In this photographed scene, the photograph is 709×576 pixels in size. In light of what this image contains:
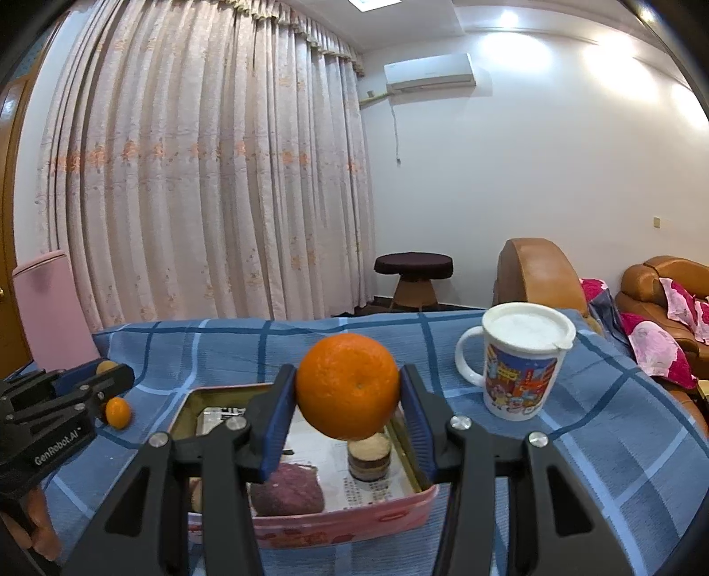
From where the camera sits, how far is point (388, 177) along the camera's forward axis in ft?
7.700

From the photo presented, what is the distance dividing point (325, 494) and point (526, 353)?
0.649ft

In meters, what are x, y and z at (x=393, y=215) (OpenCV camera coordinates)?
(0.446, -0.835, 2.465)

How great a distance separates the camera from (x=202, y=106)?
3.181 ft

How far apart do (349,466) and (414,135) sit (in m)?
2.589

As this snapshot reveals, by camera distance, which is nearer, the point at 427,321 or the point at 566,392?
the point at 566,392

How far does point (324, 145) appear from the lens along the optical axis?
6.011 ft

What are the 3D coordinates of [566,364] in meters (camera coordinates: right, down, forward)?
(0.255, 0.071, 0.232)

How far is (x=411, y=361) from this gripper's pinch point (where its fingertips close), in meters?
0.198

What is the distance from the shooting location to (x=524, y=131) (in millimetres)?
1546

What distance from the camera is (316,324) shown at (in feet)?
1.174

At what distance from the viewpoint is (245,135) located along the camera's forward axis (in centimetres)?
119.0

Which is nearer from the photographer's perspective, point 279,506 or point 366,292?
point 279,506

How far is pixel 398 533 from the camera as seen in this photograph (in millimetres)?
134

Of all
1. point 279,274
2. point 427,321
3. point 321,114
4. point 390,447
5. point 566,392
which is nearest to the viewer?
point 390,447

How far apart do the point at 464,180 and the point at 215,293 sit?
2099 mm

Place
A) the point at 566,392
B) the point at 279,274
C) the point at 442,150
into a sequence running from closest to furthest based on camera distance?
the point at 566,392 < the point at 279,274 < the point at 442,150

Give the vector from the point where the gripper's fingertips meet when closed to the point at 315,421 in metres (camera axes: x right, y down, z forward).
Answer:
(-0.014, 0.011, -0.026)

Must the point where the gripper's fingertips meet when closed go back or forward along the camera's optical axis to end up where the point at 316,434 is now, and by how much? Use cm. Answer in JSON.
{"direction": "forward", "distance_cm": 10.9}

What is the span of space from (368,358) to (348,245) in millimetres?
2195

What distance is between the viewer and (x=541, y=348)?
0.590 feet

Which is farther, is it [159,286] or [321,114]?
[321,114]

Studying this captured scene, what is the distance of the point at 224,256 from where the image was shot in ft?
4.197

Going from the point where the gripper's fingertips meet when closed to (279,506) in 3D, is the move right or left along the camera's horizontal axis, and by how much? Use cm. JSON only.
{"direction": "left", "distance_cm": 4.1}

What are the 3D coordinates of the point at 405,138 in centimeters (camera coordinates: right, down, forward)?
(54.3, -151.7, 213.2)

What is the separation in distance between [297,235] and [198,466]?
1755 millimetres

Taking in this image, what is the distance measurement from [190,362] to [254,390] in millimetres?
149
